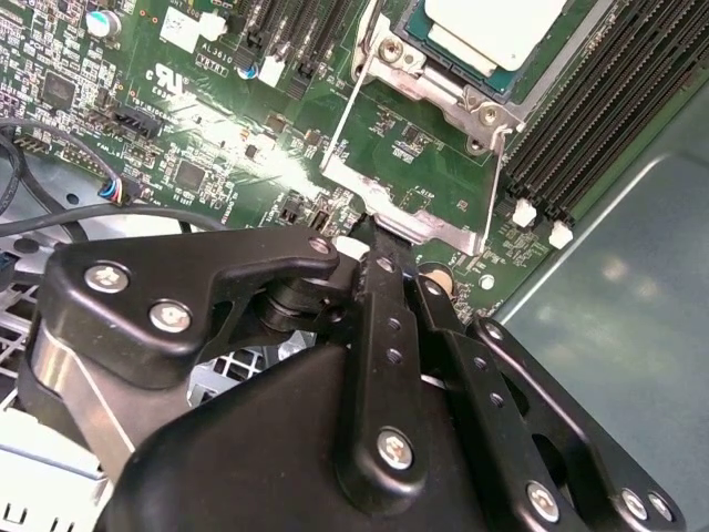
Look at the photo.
How far away from the viewer does the surface at column 47, row 441 sit (centimetres)? 16.3
Tell me the distance between the surface at column 57, row 24 and the surface at column 373, row 171. Report lengths in centimetres. 13.3
Estimate the true distance between the surface at column 21, row 27 and the surface at column 75, row 379. Report lengths in centimetres. 16.6
